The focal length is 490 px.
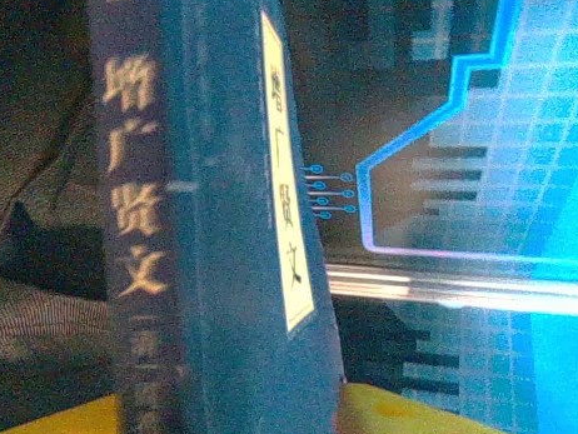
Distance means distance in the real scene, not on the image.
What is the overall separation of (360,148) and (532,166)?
20.5cm

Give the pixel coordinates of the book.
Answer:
(214, 244)

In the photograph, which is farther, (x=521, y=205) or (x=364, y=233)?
(x=364, y=233)

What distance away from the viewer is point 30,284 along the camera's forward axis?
7.43 inches

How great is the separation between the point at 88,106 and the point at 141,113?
0.16 meters

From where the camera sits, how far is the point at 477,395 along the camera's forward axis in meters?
0.76

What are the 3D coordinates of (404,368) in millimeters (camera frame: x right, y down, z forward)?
(187, 246, 798)

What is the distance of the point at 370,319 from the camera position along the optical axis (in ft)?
2.81

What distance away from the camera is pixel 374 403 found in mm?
80

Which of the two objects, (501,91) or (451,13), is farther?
(501,91)

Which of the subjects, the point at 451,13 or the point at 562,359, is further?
the point at 562,359

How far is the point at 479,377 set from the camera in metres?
0.77

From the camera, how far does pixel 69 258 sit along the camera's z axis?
20.6 centimetres

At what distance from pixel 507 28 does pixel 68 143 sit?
425 millimetres

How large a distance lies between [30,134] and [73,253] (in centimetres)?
5.4

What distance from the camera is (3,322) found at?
7.23 inches

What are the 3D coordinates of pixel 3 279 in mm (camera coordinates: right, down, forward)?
(-111, 24, 180)

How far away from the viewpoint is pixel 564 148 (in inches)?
22.72
